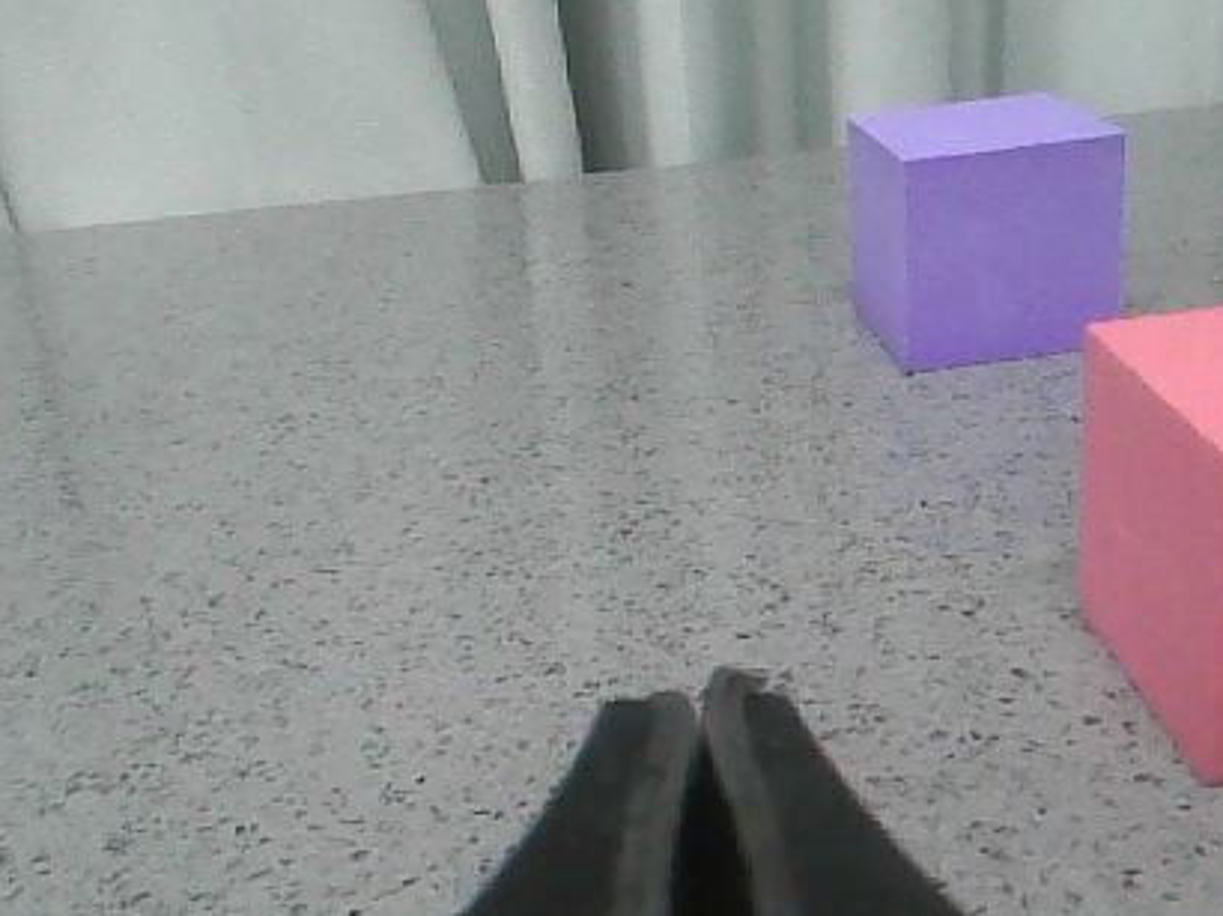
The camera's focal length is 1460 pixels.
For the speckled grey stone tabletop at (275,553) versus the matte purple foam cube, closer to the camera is the speckled grey stone tabletop.
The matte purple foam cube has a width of eight centimetres.
